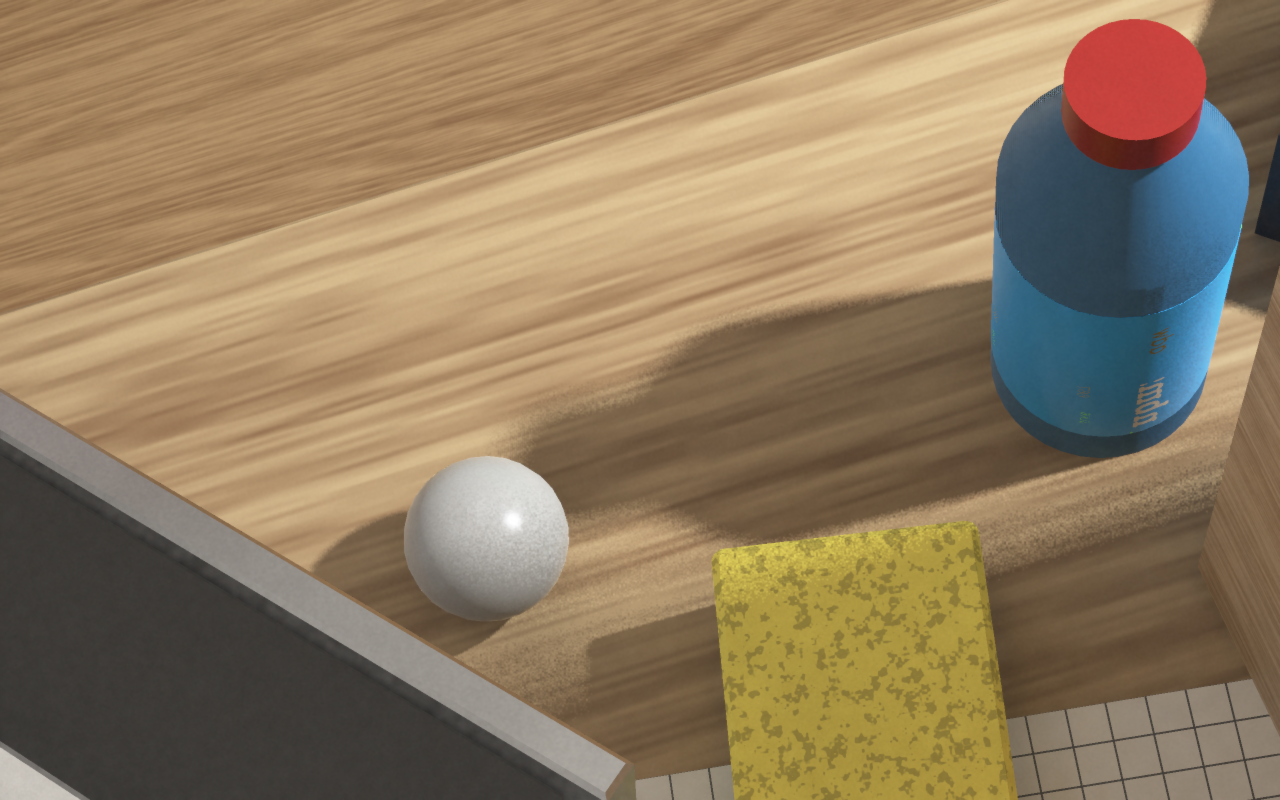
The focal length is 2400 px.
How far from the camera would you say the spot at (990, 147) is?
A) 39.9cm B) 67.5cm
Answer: B)
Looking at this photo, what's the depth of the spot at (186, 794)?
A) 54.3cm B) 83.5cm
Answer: A)
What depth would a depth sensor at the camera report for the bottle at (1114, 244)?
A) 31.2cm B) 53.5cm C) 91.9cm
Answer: B)
